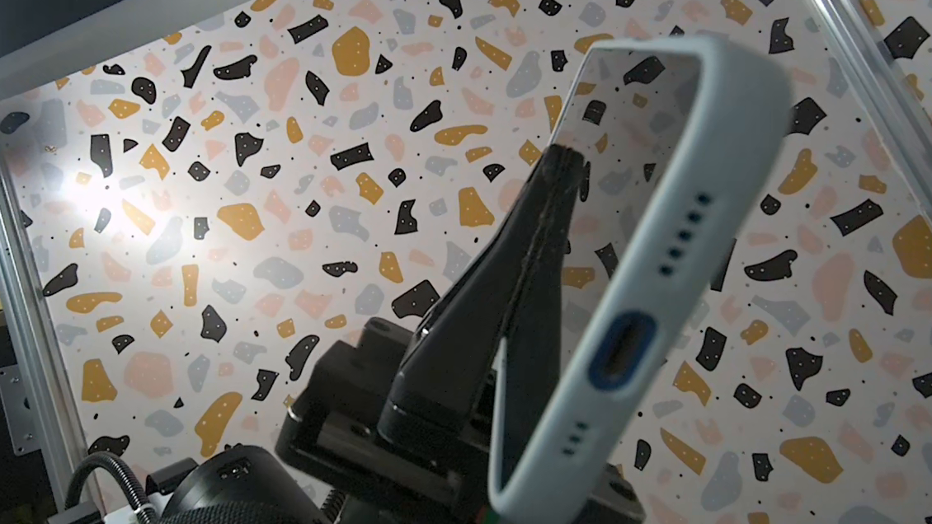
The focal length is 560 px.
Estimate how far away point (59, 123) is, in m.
0.735
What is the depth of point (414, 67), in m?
0.727
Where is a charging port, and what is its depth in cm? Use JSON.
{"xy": [634, 328], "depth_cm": 6.9}
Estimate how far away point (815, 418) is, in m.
0.614
